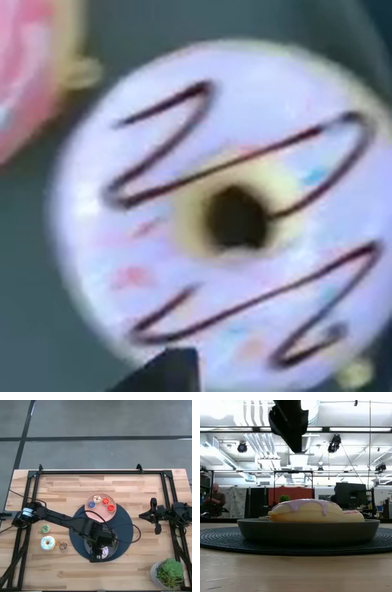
### distance from the lilac donut at (233, 217) to the surface at (112, 37) (cm)?
5.0

### How far does the surface at (359, 112) lie from the point of view of this shot (cm)?
17.3

### what is distance between the surface at (225, 215) and the surface at (359, 112)
[cm]
3.7

### The surface at (135, 140) is less than 11cm from camera, true? True or false?
false

